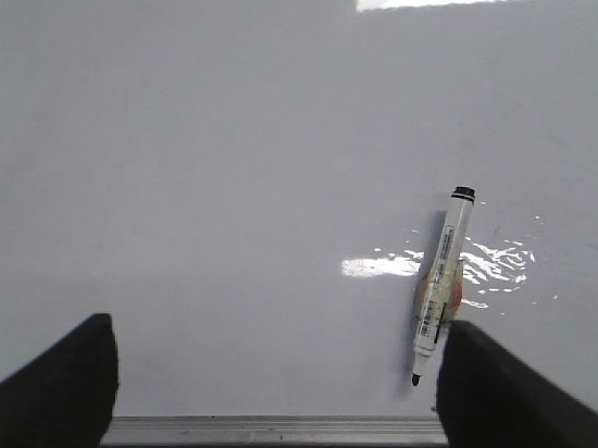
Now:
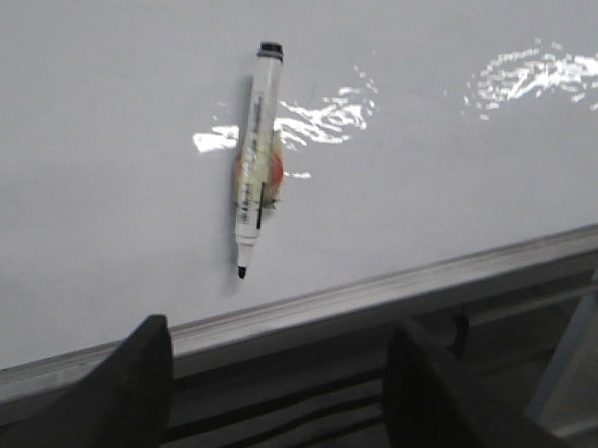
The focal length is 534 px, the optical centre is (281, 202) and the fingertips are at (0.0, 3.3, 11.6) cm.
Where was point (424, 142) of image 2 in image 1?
out of view
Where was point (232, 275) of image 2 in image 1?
[405, 381]
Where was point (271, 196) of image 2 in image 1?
[449, 316]
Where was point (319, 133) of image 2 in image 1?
[497, 270]
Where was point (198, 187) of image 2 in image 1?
[385, 297]
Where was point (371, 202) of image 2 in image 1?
[541, 342]
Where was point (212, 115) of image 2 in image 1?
[405, 239]
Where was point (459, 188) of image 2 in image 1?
out of view
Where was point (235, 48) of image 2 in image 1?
[430, 188]
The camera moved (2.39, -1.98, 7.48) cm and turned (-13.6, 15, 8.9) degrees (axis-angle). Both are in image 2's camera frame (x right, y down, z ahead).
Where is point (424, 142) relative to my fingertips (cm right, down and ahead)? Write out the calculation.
Same point in image 1: out of view, so can't triangulate
Depth by eye ≈ 34.7 cm
Right of the camera = (x - centre x) · depth / focal length = (424 - 281) · 34.7 / 534 = 9.3 cm
Down from the camera = (y - centre y) · depth / focal length = (142 - 202) · 34.7 / 534 = -3.9 cm
Offset = (right, down, depth) - fingertips = (9.3, -3.9, 34.7) - (0.0, 3.3, 11.6) = (9.3, -7.2, 23.1) cm
Would the fingertips close on that exact spot? no
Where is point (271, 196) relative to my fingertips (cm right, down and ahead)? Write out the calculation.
Same point in image 1: (449, 316)
Lens distortion: small
Without the rotation = (449, 316) rotated by (13.6, -15, -8.9) degrees = (307, 170)
Shift in x = 307 - 271 = 36 px
Pixels from centre = 307 - 281 = 26 px
Depth = (focal length · move right - pixels from centre · move ahead) / shift = (534 · 2.39 - 26 · 7.48) / 36 = (1276.26 - 194.48) / 36 = 1081.78 / 36 = 30.0 cm
Right of the camera = (x - centre x) · depth / focal length = (271 - 281) · 30.0 / 534 = -0.6 cm
Down from the camera = (y - centre y) · depth / focal length = (196 - 202) · 30.0 / 534 = -0.3 cm
Offset = (right, down, depth) - fingertips = (-0.6, -0.3, 30.0) - (0.0, 3.3, 11.6) = (-0.6, -3.6, 18.4) cm
Would the fingertips close on that exact spot? no
